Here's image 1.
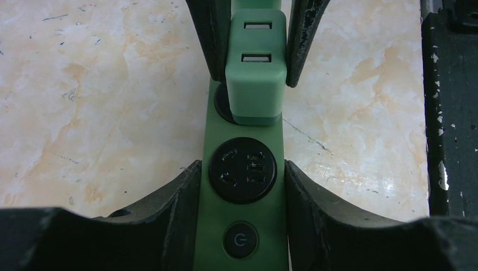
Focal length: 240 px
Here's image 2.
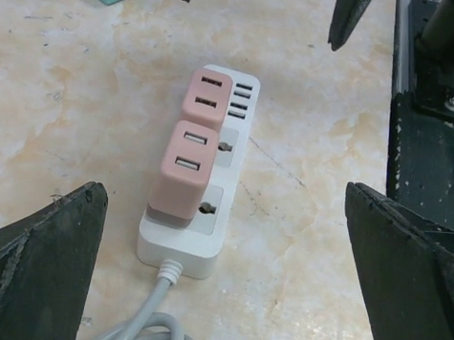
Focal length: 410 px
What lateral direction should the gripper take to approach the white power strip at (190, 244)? Left.
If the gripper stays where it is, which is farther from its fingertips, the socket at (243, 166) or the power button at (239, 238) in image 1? The power button.
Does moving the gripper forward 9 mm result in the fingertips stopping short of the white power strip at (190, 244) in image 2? Yes.
